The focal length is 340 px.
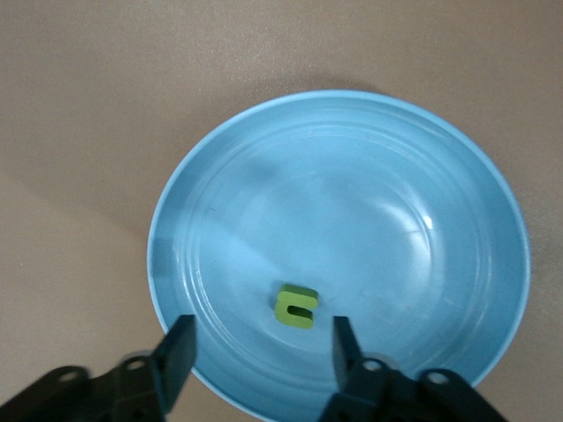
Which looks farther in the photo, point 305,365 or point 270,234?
point 305,365

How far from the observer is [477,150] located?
15.5 centimetres

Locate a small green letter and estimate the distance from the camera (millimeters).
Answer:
(296,306), 202 millimeters

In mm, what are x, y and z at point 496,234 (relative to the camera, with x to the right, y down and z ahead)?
(107, 10, 171)

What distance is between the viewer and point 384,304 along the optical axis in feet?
0.665

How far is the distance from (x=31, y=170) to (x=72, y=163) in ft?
0.094

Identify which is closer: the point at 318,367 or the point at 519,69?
the point at 519,69

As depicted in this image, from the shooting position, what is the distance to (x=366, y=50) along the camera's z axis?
0.558ft

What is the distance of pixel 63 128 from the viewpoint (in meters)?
0.198

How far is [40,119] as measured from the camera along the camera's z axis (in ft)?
0.648

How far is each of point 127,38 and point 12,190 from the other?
12.1cm

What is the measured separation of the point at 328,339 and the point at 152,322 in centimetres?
11.8

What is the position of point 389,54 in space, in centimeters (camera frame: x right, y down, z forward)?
(5.3, -8.0, 17.0)

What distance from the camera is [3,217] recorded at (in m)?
0.218

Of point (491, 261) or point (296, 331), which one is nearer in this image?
point (491, 261)

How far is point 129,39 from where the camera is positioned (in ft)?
0.591

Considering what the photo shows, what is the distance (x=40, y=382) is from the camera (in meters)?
0.102

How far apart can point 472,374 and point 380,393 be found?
0.401 feet
